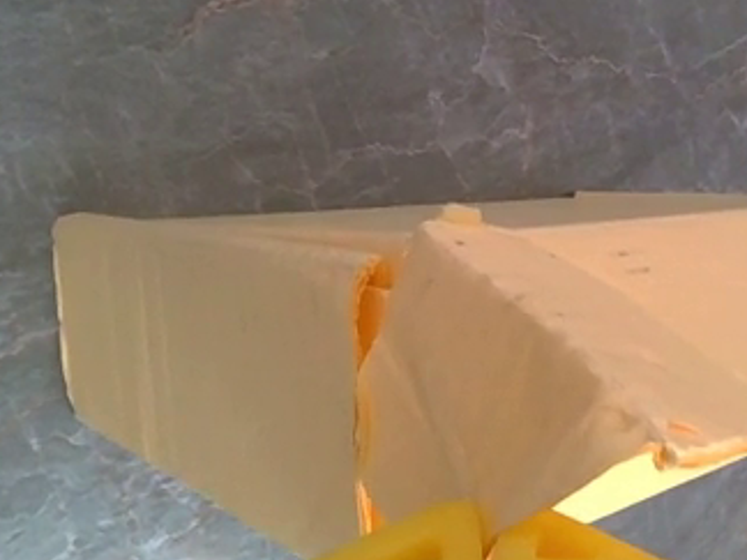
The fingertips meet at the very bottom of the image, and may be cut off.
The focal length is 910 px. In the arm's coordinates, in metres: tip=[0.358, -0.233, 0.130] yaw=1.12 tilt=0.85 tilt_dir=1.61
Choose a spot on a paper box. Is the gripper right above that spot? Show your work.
Paper box: pixel (335, 372)
Going straight down, the gripper lands at: (277, 456)
Error right in the picture: about 0.004 m
Error up in the picture: about 0.012 m
Picture right, in the arm's axes = (cos(yaw), sin(yaw)) = (cos(1.12), sin(1.12)) = (0.436, 0.900)
Picture up, in the arm's axes = (-sin(yaw), cos(yaw)) = (-0.900, 0.436)
Move = error right * picture right + error up * picture up = 0.004 * (0.436, 0.900) + 0.012 * (-0.900, 0.436) = (-0.009, 0.009) m
Goal = tip + move = (0.358, -0.233) + (-0.009, 0.009) = (0.349, -0.224) m
Length of the move = sqrt((-0.009)^2 + 0.009^2) = 0.013 m
Lined up (within 0.02 m)? 0.013 < 0.02, so yes
